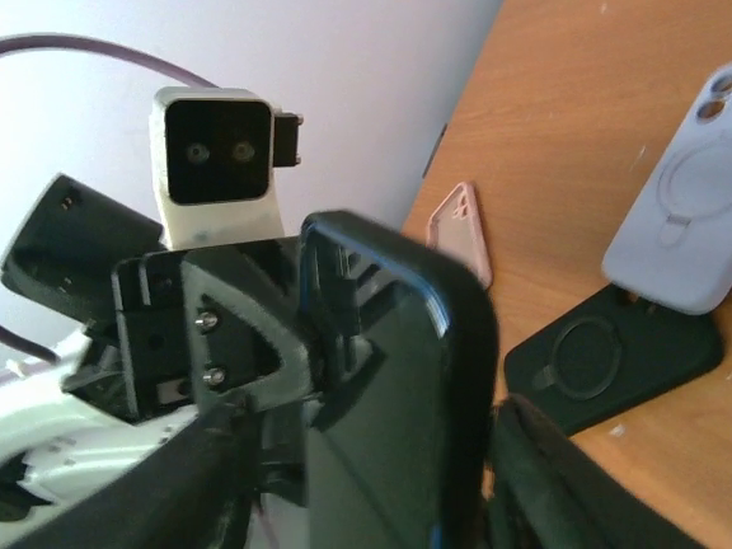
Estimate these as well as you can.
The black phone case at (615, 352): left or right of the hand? right
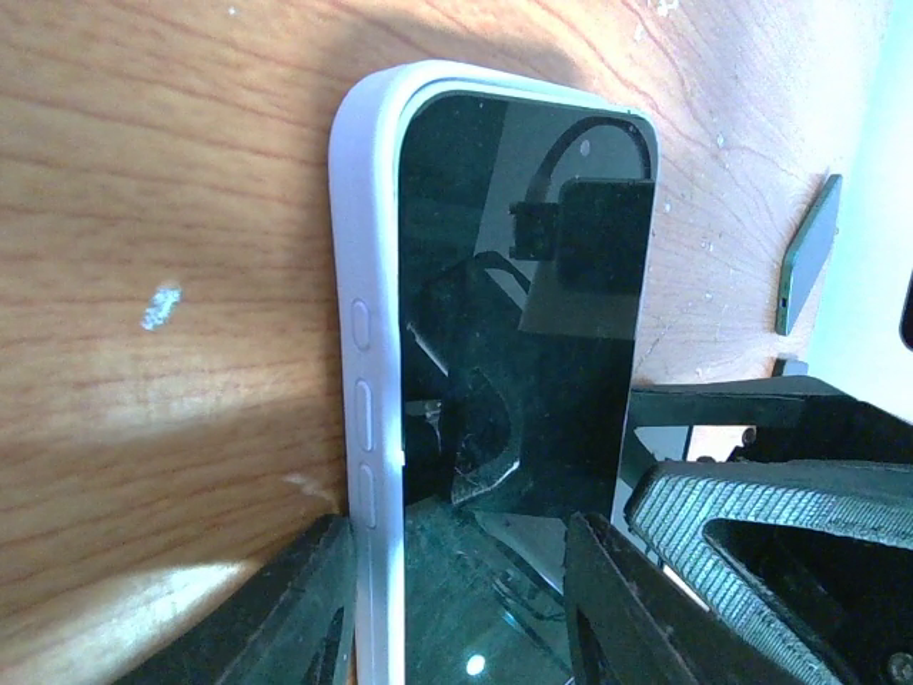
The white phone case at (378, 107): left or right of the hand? left
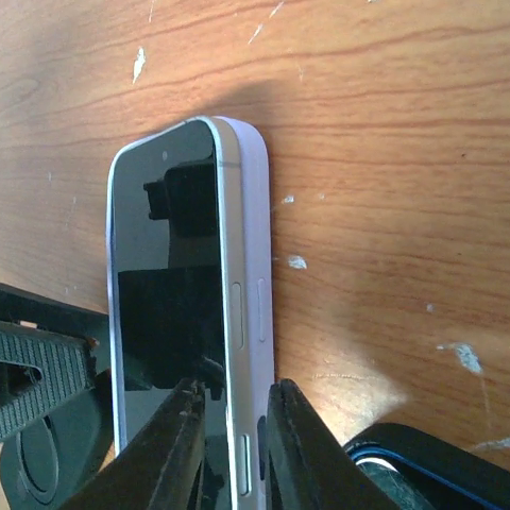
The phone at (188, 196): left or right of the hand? left
